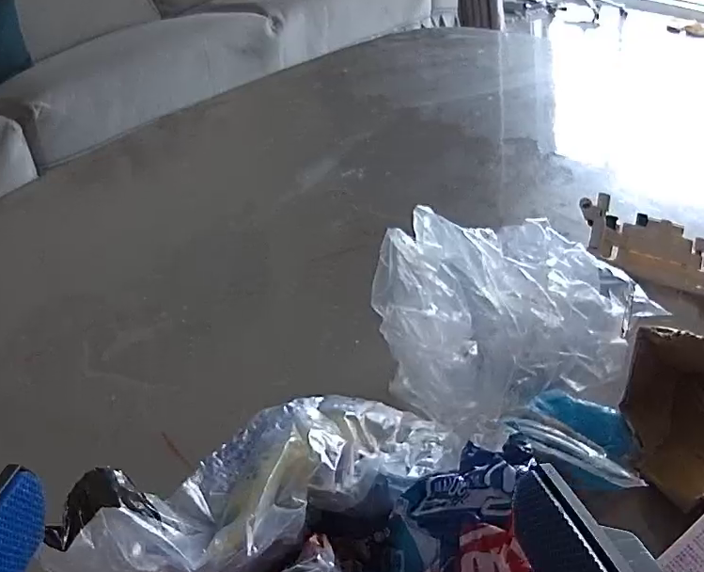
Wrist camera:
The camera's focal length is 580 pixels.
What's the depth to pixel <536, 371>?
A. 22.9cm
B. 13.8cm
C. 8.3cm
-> A.
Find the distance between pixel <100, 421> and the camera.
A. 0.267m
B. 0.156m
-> A.
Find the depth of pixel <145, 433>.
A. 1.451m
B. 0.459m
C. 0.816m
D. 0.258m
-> D.
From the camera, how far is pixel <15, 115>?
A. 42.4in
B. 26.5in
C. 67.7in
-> A.
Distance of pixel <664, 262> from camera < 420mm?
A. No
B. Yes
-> B.
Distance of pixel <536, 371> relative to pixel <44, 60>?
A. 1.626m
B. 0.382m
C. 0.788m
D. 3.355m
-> A.
